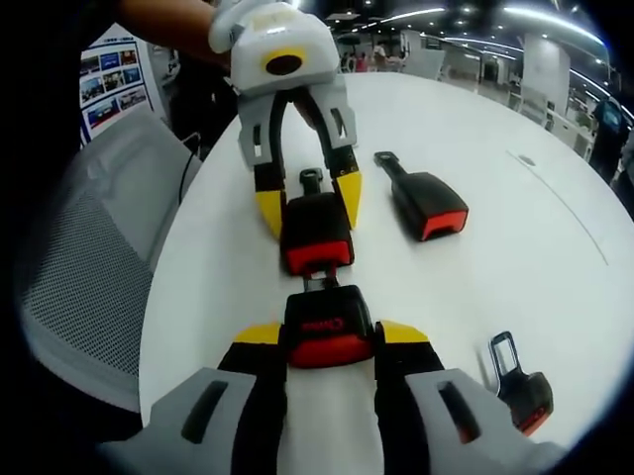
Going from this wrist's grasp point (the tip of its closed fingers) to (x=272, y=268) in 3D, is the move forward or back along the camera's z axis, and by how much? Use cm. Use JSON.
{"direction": "forward", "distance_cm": 4.3}

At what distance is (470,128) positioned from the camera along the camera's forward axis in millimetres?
339

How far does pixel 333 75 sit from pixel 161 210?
36.0cm

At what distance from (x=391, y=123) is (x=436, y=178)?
0.254 m

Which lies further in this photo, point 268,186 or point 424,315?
point 268,186

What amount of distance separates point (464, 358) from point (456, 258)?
0.081 meters

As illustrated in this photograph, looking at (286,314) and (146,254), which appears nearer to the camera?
(286,314)

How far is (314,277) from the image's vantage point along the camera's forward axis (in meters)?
0.147

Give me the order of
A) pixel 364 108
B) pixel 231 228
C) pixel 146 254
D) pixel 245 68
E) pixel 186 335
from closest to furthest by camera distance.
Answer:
pixel 245 68 < pixel 186 335 < pixel 231 228 < pixel 146 254 < pixel 364 108

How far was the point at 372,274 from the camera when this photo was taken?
0.151 m

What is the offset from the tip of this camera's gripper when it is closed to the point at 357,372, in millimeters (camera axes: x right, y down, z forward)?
(17, 21, -20)

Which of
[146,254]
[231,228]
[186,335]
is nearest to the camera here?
[186,335]

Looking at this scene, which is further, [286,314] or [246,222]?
[246,222]

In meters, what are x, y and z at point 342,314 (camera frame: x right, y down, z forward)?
(0.011, 0.045, 0.113)

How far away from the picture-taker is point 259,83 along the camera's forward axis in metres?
0.111

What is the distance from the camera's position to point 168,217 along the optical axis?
1.039 feet

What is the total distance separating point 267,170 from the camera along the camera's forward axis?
0.161 metres

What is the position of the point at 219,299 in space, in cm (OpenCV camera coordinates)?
(-8.5, 5.4, 15.3)

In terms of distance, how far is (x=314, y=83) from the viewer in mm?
136

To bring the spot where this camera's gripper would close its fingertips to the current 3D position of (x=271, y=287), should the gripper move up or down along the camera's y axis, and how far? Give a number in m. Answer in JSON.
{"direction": "up", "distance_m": 0.021}

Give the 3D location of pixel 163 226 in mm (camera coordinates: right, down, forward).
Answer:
(-295, -16, 309)

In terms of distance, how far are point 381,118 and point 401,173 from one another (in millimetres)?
270

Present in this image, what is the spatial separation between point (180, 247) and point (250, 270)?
0.363ft

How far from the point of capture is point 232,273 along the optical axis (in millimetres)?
170

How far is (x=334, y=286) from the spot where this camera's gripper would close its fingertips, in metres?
0.030

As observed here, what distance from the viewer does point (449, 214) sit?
0.473 ft

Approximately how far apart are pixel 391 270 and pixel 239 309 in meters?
0.120
